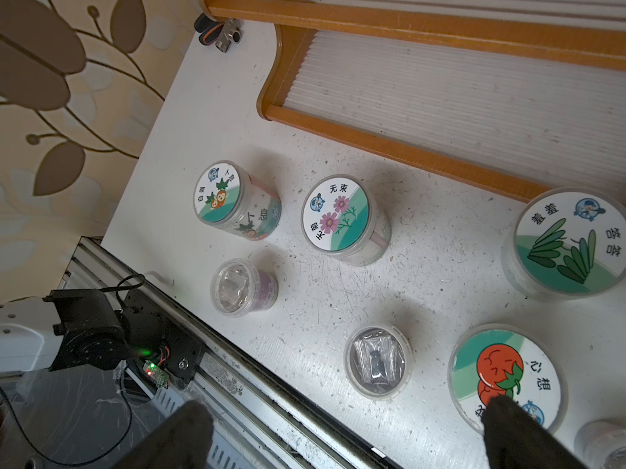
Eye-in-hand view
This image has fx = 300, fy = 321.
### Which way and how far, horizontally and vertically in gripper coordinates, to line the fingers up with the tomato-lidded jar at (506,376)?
right by 12.7 cm / down by 9.6 cm

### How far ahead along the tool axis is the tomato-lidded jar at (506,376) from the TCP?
10.3 cm

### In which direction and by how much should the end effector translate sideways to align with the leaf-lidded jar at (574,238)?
right by 18.1 cm

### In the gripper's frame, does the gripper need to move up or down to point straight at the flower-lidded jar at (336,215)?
down

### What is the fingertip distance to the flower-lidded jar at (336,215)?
23.3 cm

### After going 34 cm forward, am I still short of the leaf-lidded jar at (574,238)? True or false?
false

